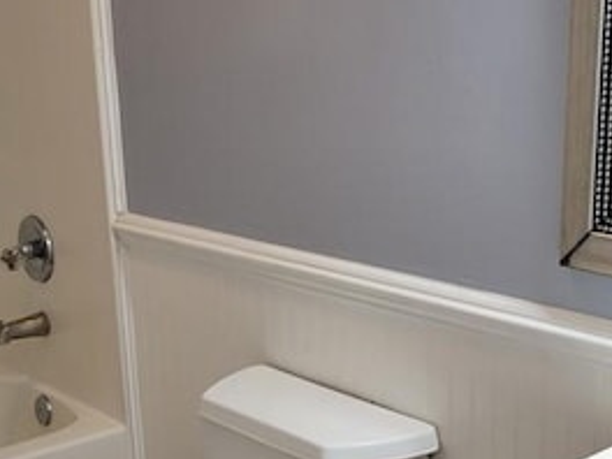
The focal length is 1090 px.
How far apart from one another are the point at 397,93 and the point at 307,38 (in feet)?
0.76

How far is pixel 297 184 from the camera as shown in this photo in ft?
6.54

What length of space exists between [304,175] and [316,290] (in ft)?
0.68

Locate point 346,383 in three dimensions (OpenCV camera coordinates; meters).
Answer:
(0.07, 0.28, 1.96)

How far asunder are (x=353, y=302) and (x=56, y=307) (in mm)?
1075

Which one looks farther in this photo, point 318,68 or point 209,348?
point 209,348

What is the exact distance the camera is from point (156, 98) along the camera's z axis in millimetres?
2282

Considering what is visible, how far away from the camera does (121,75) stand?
2366mm

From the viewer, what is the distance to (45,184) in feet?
8.82

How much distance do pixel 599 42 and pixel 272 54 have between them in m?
0.70

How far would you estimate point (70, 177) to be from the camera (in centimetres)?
256

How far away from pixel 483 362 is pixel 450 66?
0.46 meters

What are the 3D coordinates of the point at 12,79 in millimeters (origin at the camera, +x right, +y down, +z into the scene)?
(-697, -351, 2729)

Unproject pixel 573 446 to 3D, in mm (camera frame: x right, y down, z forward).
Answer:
(400, 322, 1582)

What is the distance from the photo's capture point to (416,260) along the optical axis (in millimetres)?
1790

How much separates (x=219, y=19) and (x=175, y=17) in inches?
5.5

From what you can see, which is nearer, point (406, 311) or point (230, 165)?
point (406, 311)

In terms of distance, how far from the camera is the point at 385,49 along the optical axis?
1786 mm

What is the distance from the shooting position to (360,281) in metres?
1.87

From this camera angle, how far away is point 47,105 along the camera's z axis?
260 centimetres
